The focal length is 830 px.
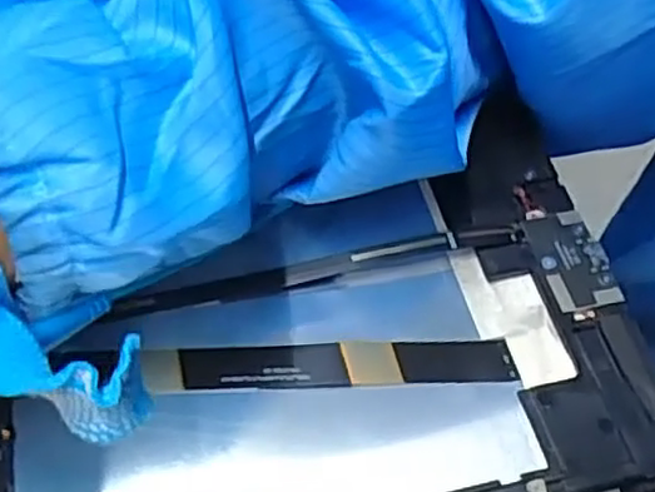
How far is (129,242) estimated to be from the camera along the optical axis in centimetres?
18.1

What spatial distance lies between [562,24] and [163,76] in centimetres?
11.4

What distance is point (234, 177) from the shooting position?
0.651ft

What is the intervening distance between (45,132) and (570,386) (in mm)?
154

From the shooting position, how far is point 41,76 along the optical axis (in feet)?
0.59

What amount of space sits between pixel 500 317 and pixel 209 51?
117 mm

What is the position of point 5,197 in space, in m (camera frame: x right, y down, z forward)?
(-0.066, -0.010, 0.172)

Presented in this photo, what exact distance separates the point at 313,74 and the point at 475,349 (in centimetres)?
9.3

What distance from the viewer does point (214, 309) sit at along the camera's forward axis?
0.25 metres

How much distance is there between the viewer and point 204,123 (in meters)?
0.20

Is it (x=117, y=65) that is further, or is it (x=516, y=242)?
(x=516, y=242)

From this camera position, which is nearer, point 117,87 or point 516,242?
point 117,87

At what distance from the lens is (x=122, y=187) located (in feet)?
0.59

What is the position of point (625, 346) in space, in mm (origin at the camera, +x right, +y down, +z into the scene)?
(89, 30, 243)

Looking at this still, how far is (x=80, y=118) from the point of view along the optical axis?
0.18 meters

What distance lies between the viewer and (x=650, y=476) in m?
0.22

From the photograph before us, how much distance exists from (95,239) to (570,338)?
5.59 inches

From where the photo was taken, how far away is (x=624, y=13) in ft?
0.79

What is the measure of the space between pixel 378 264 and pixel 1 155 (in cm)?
12.1

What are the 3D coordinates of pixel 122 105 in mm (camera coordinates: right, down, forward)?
(-47, -32, 192)
